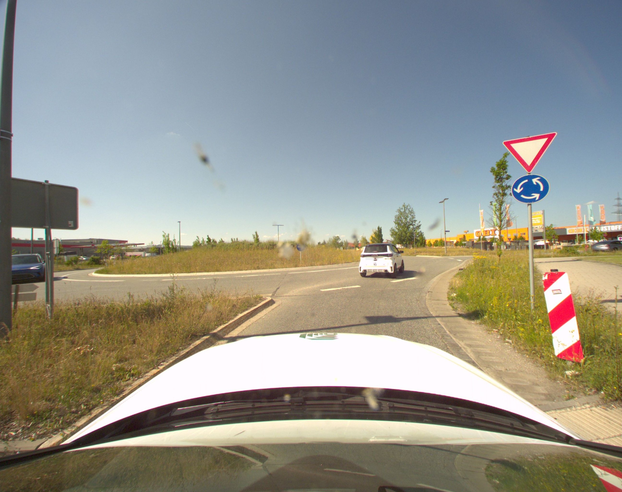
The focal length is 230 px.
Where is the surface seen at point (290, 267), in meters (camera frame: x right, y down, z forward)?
(-1.53, 1.42, 14.57)

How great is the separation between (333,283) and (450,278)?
162 inches

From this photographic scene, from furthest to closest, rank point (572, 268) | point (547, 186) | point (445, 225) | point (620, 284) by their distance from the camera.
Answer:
point (445, 225) > point (572, 268) > point (620, 284) > point (547, 186)

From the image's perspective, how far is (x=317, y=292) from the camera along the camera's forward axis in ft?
24.1

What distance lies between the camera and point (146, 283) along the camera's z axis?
34.4 feet

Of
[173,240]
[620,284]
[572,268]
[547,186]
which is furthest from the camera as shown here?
[173,240]

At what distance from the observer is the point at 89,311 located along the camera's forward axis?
4.65 meters

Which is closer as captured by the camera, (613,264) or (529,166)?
(529,166)

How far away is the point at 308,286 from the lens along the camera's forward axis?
8.25m

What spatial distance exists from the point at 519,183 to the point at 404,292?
372 centimetres

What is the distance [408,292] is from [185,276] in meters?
11.4

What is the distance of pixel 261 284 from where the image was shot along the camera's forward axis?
9.11 m

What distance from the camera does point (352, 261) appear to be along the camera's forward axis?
17.4 meters

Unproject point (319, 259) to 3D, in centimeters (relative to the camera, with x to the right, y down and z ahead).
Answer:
(37, 113, 1797)

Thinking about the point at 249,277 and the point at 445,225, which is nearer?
the point at 249,277

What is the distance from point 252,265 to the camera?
1428 cm

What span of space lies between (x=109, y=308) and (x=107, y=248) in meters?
55.4

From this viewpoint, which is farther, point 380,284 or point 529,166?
point 380,284

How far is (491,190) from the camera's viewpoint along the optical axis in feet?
16.7

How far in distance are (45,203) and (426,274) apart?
38.8ft

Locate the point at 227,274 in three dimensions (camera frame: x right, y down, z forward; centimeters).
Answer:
(-480, 161, 1268)

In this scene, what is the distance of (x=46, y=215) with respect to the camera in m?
4.61

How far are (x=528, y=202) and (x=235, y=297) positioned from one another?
6.73m
